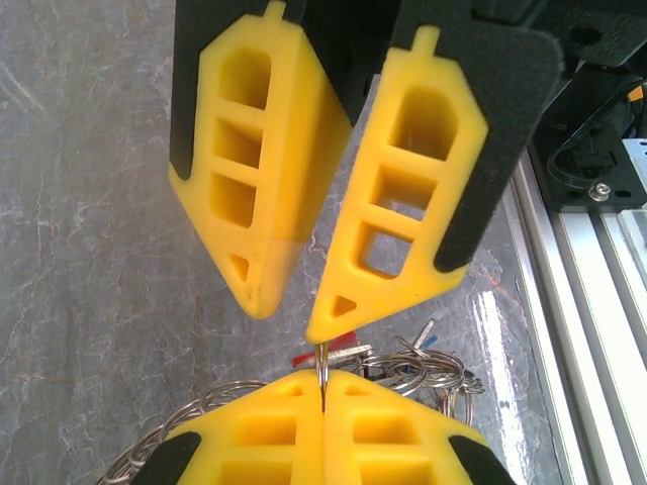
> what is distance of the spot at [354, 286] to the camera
Looks like 79 millimetres.
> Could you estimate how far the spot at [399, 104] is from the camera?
That's 65 millimetres.
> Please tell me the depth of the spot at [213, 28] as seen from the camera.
I'd say 73 millimetres.
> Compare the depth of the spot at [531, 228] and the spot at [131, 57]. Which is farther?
The spot at [131, 57].
